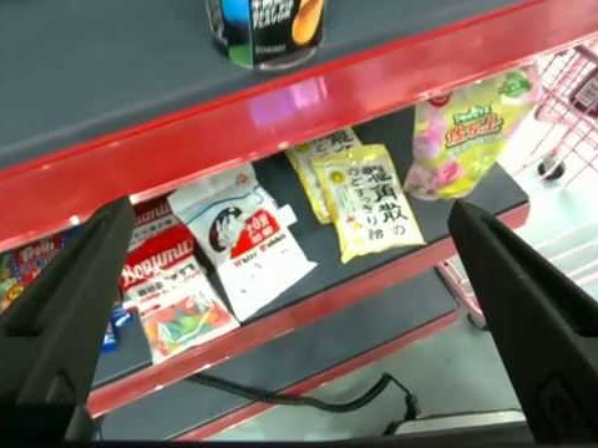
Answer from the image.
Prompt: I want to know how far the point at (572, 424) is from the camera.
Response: 8.1 cm

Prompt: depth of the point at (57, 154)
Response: 19.3 cm

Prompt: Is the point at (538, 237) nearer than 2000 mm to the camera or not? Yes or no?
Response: yes

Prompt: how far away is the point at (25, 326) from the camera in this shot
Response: 7.6 cm

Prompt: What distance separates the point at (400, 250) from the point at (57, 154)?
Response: 52.5 cm

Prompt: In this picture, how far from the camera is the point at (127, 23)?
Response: 24.6 cm

